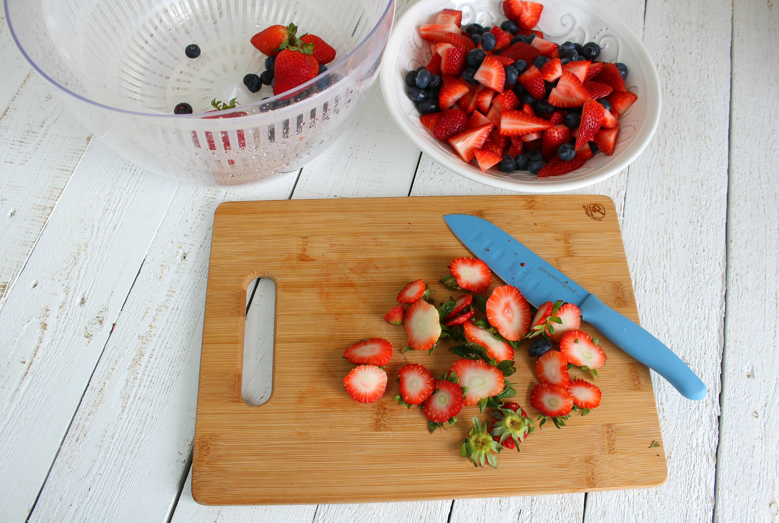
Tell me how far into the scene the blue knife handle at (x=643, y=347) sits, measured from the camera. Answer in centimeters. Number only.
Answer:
48.9
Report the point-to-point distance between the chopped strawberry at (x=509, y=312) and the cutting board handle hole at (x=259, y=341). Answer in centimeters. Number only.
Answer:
20.0
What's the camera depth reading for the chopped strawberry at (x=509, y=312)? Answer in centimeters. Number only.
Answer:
49.7
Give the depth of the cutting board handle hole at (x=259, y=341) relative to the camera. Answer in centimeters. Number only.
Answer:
51.7
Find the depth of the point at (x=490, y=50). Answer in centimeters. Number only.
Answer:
55.1
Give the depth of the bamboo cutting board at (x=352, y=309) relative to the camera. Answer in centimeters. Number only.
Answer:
51.5
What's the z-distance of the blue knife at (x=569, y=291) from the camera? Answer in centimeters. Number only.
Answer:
50.8
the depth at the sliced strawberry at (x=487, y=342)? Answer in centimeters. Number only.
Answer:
48.2
